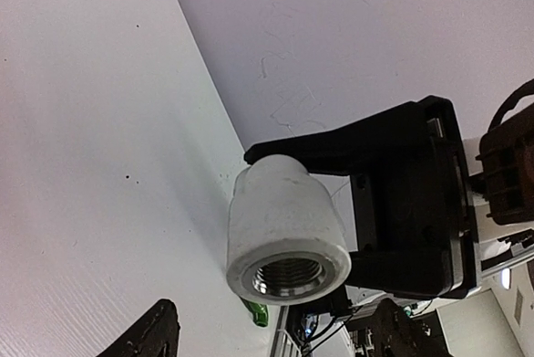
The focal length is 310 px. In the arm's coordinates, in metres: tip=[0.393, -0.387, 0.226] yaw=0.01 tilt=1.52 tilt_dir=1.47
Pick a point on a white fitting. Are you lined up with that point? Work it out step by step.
White fitting: pixel (289, 257)
Where the gripper would land if lowered vertically: (279, 313)
Offset right in the image ≈ -0.021 m, after correcting for the viewing angle (in raw pixels, the point is right of the landing spot)
Offset up in the image ≈ 0.004 m
Image right, in the arm's axes = (cos(yaw), sin(yaw)) = (cos(0.01), sin(0.01)) = (1.000, 0.010)
Image up, in the arm's axes = (-sin(yaw), cos(yaw)) = (-0.010, 1.000)
Move = offset right * image right + offset up * image up = -0.021 * (1.000, 0.010) + 0.004 * (-0.010, 1.000) = (-0.021, 0.004) m
Target = tip + move = (0.393, -0.387) + (-0.021, 0.004) = (0.372, -0.383) m
Length of the move = sqrt((-0.021)^2 + 0.004^2) = 0.021 m
Lined up (within 0.02 m)? 0.021 >= 0.02, so no
